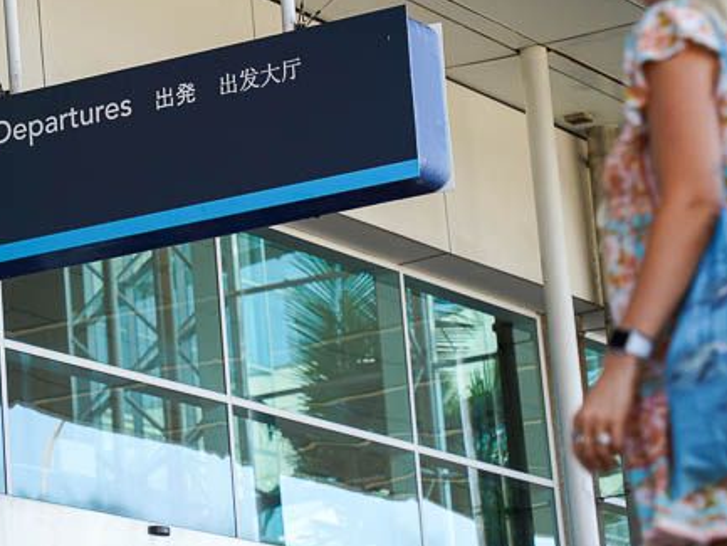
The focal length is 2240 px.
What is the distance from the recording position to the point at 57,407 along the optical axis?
41.2ft

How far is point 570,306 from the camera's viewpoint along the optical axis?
15273 millimetres

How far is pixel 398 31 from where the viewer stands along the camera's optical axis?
26.6 ft

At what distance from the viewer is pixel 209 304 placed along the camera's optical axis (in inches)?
559

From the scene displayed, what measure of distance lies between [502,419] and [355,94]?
9.43 meters

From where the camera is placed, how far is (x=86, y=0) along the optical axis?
42.3ft

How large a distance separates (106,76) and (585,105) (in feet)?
29.3

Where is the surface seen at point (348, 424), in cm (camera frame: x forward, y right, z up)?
(1546, -10, -104)

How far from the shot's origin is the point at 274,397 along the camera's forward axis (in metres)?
14.7

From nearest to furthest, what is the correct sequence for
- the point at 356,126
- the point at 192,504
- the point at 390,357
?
1. the point at 356,126
2. the point at 192,504
3. the point at 390,357

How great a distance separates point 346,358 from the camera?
51.3ft

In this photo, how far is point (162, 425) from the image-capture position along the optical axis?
1345cm

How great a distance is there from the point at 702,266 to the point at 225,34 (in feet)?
36.7

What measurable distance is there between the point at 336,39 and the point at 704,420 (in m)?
5.22

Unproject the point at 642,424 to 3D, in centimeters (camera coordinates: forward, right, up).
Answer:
(319, 39, -21)

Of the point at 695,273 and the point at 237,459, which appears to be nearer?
the point at 695,273

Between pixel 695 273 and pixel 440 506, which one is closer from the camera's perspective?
pixel 695 273

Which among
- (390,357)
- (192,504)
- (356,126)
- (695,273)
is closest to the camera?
(695,273)

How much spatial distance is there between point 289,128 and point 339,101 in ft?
0.68

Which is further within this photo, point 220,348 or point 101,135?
point 220,348

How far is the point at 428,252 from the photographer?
16.0 meters

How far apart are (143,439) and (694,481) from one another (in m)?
10.3

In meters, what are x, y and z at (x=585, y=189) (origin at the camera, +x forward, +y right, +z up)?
(17.87, 1.75, 0.67)
